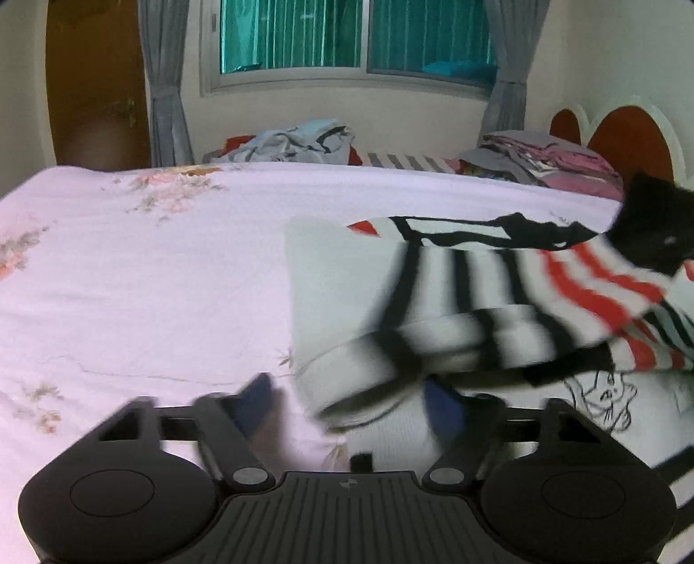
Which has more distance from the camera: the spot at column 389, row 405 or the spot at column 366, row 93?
The spot at column 366, row 93 is further away.
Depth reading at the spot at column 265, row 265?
That's 25.5 centimetres.
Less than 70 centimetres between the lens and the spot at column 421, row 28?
No.
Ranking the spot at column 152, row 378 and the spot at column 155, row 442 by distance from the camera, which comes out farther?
The spot at column 152, row 378 is further.
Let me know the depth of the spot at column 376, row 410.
14.1 centimetres, roughly.
